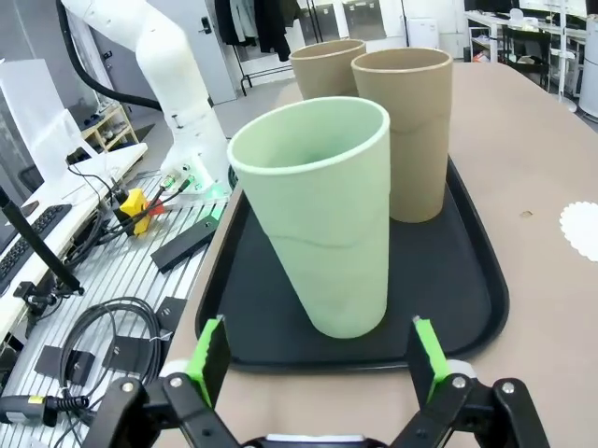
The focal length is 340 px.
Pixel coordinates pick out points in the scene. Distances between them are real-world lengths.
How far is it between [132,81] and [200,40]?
147.9 cm

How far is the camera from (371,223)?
0.570 ft

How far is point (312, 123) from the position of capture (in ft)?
0.679

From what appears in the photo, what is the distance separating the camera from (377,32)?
11.106 feet

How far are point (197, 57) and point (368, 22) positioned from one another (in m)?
2.059

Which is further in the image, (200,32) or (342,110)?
(200,32)

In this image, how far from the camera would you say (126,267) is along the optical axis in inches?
24.92

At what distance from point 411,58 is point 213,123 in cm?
53.8

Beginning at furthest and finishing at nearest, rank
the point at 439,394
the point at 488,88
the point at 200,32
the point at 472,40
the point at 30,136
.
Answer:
the point at 200,32 > the point at 472,40 > the point at 30,136 > the point at 488,88 > the point at 439,394

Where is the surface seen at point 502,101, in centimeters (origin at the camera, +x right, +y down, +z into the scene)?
(37.3, -24.8, 50.5)

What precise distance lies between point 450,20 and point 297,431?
437.5cm

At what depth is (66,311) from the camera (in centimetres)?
57.1

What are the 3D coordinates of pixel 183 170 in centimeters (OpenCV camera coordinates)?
(-26.8, -14.9, 72.8)

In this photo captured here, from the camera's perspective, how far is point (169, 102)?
0.623m

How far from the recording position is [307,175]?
142 millimetres

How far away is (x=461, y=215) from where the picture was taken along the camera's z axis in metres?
0.317

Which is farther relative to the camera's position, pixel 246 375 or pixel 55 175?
pixel 55 175

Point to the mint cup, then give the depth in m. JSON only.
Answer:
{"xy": [318, 215], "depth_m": 0.158}
